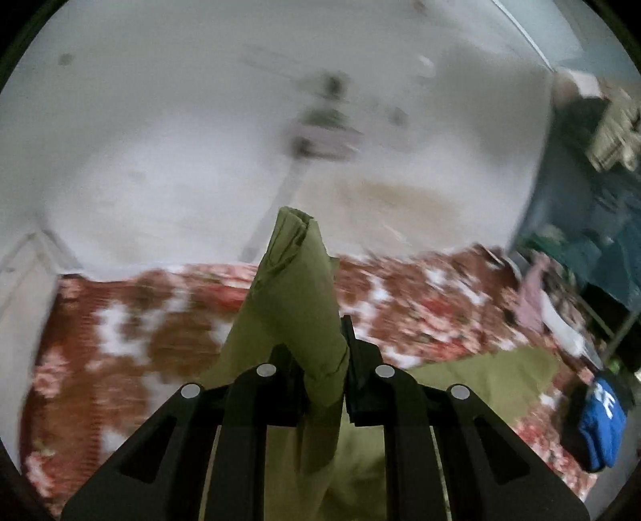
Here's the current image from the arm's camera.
- est. distance the surface at (124, 279) to the surface at (363, 431): 740 mm
- the surface at (397, 169)-to-surface at (506, 219) depth gap: 304 mm
- Distance (the surface at (521, 216), the surface at (537, 243)): 179 mm
- the surface at (484, 253) range from camera: 974 mm
